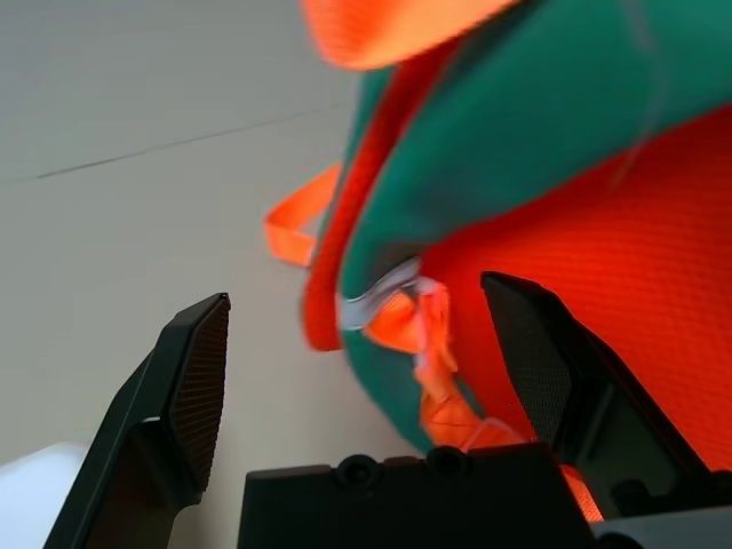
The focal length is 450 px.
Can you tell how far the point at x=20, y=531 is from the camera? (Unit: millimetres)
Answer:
About 251 millimetres from the camera.
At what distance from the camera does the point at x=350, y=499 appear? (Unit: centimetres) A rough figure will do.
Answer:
Around 6 centimetres.
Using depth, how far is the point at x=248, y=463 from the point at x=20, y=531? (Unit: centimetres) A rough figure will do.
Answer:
Close to 13 centimetres.
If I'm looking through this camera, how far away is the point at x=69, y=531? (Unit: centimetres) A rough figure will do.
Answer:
Depth: 7 centimetres.
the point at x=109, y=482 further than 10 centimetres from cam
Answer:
no
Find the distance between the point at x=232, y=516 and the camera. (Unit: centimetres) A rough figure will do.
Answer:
About 25 centimetres.
